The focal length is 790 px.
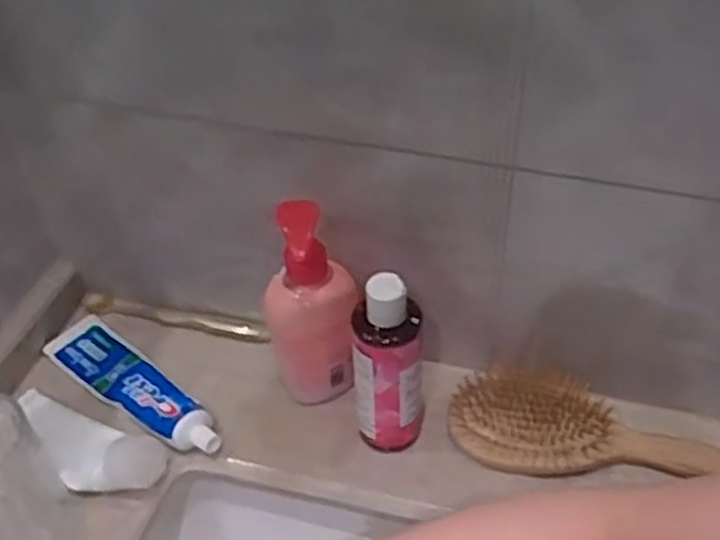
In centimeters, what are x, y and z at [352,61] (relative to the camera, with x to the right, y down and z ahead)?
(-0.5, -13.8, 52.9)

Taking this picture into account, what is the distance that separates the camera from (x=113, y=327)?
2.431 feet

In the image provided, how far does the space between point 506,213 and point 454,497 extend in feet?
0.721

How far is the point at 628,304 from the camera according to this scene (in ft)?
1.884

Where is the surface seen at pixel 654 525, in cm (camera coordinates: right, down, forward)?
(12.0, 10.4, 31.1)

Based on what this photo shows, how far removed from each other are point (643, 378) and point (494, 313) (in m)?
0.132

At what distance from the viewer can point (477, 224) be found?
57.1cm

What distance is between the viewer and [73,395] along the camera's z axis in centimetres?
69.2

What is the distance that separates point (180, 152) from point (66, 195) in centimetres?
13.9

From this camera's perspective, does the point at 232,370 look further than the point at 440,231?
Yes

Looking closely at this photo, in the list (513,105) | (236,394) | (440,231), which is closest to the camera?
(513,105)

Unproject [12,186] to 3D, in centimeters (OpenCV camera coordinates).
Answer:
(-28.1, -6.8, 67.4)

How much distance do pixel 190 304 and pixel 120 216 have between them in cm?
10.1

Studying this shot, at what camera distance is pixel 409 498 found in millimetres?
595

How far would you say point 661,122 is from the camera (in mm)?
449

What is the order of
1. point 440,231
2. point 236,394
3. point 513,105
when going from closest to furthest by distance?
1. point 513,105
2. point 440,231
3. point 236,394

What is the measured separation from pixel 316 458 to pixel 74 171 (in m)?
0.306

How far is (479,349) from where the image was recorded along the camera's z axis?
2.116 feet

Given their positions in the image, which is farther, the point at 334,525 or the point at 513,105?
the point at 334,525

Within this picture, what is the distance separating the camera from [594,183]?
507mm

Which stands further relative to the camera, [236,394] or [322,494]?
[236,394]

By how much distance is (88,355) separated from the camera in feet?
2.348
